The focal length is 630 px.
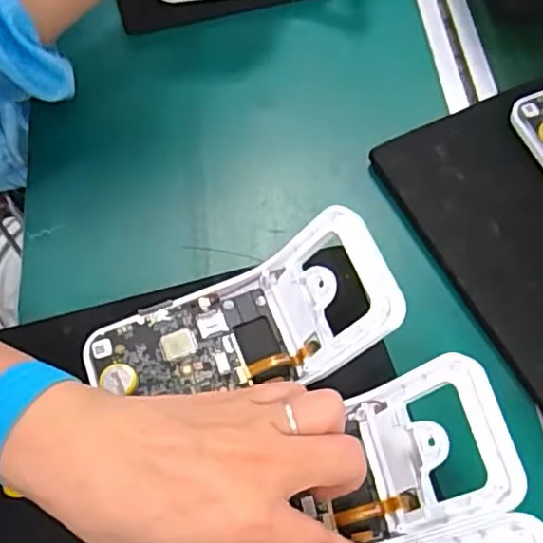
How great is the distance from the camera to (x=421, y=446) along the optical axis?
293 mm

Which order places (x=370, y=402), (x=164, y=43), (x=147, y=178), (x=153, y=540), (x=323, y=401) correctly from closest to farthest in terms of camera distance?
(x=153, y=540) → (x=323, y=401) → (x=370, y=402) → (x=147, y=178) → (x=164, y=43)

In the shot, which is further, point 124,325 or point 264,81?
point 264,81

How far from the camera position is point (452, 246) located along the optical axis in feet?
1.260

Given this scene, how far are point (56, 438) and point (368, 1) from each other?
418 mm

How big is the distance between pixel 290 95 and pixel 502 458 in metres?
0.302

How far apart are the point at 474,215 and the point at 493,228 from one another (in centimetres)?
1.4

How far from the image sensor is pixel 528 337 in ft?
1.185

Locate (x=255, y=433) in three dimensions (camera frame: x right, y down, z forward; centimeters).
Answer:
(-0.7, 7.0, 26.8)

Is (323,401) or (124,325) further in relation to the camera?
(124,325)

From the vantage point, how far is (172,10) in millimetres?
504

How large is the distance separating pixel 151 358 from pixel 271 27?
287mm

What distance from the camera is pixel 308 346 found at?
35.2 centimetres

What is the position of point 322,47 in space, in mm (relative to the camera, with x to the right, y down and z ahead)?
(39, -168, 492)

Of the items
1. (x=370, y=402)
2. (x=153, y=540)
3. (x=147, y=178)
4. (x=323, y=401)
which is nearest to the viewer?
(x=153, y=540)

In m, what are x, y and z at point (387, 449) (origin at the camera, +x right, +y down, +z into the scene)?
(0.060, 0.093, 0.319)

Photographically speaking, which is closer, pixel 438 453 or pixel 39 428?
pixel 39 428

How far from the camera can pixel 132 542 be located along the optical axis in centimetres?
24.8

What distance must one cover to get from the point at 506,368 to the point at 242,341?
6.06 inches

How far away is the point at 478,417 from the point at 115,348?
19.9cm

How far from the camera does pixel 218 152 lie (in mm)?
454

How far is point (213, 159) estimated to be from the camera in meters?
0.452

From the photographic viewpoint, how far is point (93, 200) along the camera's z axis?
426mm
